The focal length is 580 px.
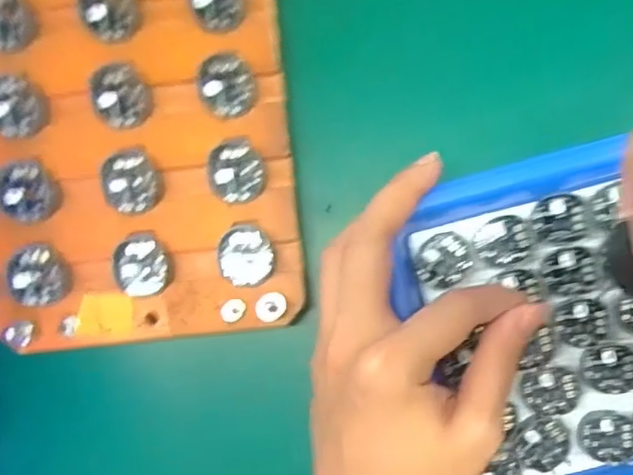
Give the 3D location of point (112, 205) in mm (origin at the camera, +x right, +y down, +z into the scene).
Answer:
(-92, -12, 301)

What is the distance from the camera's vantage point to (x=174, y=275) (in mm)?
298

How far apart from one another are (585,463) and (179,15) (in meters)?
0.291

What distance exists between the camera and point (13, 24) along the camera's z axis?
1.035 ft

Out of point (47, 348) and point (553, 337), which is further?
point (47, 348)

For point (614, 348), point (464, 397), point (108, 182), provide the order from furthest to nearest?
point (108, 182) → point (614, 348) → point (464, 397)

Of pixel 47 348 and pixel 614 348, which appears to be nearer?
pixel 614 348

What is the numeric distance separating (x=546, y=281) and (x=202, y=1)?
20.6cm

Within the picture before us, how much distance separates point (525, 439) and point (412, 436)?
8.5 cm

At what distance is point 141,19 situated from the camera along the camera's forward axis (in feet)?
1.021

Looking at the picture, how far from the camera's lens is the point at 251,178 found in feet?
0.961

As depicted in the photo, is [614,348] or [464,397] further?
[614,348]

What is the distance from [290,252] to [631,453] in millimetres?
195

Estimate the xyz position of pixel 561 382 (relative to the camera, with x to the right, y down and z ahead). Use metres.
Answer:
(0.120, 0.070, 0.263)

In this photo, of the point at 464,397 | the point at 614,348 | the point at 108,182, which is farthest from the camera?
the point at 108,182

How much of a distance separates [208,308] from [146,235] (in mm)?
45

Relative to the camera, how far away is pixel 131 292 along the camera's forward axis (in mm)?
294

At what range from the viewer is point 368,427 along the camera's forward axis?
0.725 feet

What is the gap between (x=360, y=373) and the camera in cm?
22.2

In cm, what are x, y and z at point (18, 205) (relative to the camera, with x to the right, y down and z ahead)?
(-13.5, -1.2, 30.6)

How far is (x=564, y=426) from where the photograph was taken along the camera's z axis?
26.1cm

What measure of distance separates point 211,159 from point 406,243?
9.9cm

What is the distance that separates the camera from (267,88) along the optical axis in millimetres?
301
